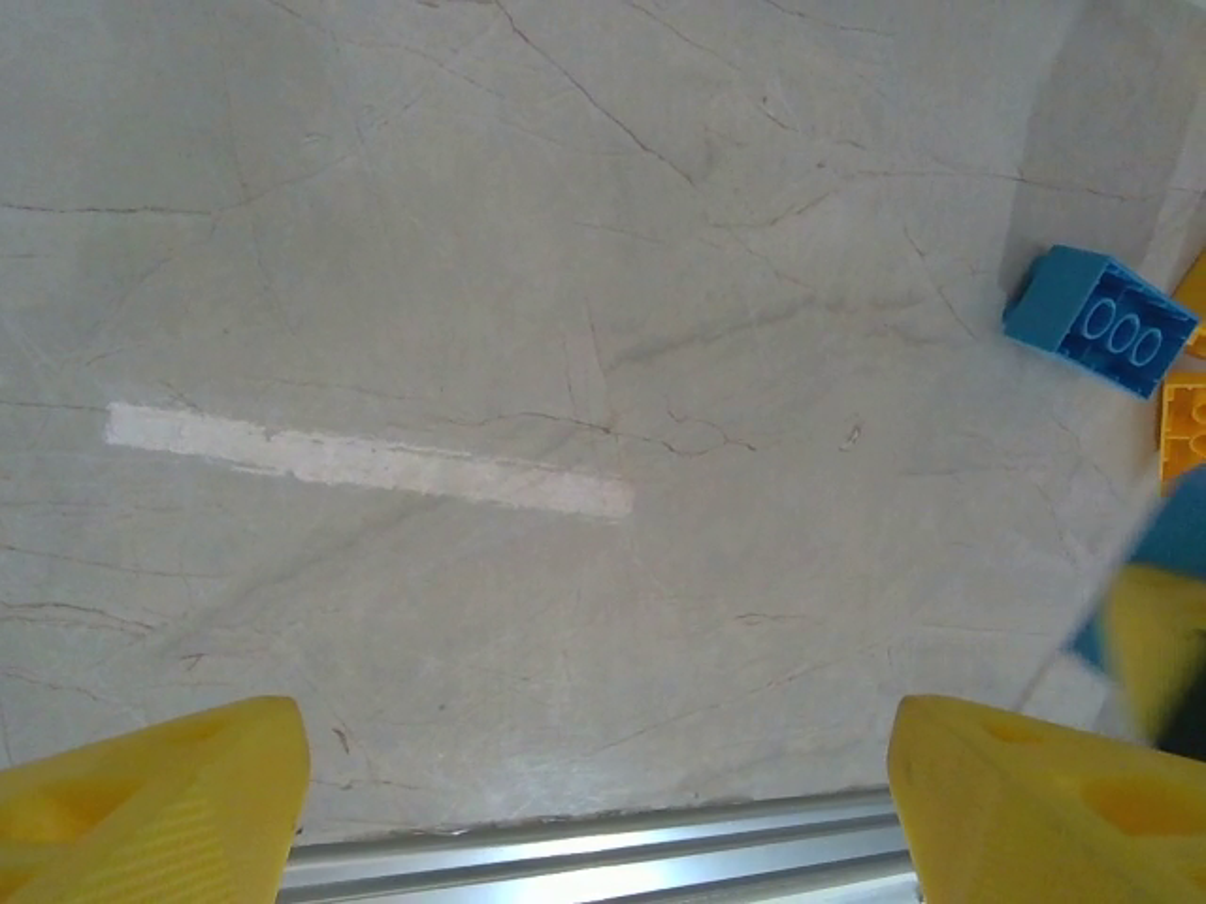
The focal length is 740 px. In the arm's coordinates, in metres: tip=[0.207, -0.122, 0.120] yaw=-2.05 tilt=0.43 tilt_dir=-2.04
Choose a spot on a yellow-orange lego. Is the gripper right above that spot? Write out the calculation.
Yellow-orange lego: at (1182, 396)
Spot straight below the gripper: (412, 427)
Error right in the picture ≈ 0.290 m
Error up in the picture ≈ -0.034 m, after correcting for the viewing angle (in raw pixels, the point is above the landing spot)
Picture right, in the arm's axes = (cos(yaw), sin(yaw)) = (cos(-2.05), sin(-2.05)) = (-0.461, -0.887)
Picture up, in the arm's axes = (-sin(yaw), cos(yaw)) = (0.887, -0.461)
Move = error right × picture right + error up × picture up = 0.290 × (-0.461, -0.887) + (-0.034) × (0.887, -0.461) = (-0.164, -0.242) m
Target = tip + move = (0.207, -0.122) + (-0.164, -0.242) = (0.043, -0.364) m
Distance to move = √((-0.164)² + (-0.242)²) = 0.292 m
Lined up (within 0.02 m)? 0.292 ≥ 0.02, so no
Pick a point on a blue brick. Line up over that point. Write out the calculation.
Blue brick: at (1086, 309)
Spot straight below the gripper: (412, 427)
Error right in the picture ≈ 0.202 m
Error up in the picture ≈ 0.013 m
Picture right, in the arm's axes = (cos(yaw), sin(yaw)) = (cos(-2.05), sin(-2.05)) = (-0.461, -0.887)
Picture up, in the arm's axes = (-sin(yaw), cos(yaw)) = (0.887, -0.461)
Move = error right × picture right + error up × picture up = 0.202 × (-0.461, -0.887) + 0.013 × (0.887, -0.461) = (-0.082, -0.185) m
Target = tip + move = (0.207, -0.122) + (-0.082, -0.185) = (0.125, -0.307) m
Distance to move = √((-0.082)² + (-0.185)²) = 0.202 m
Lined up before the move (within 0.02 m)? 0.202 ≥ 0.02, so no
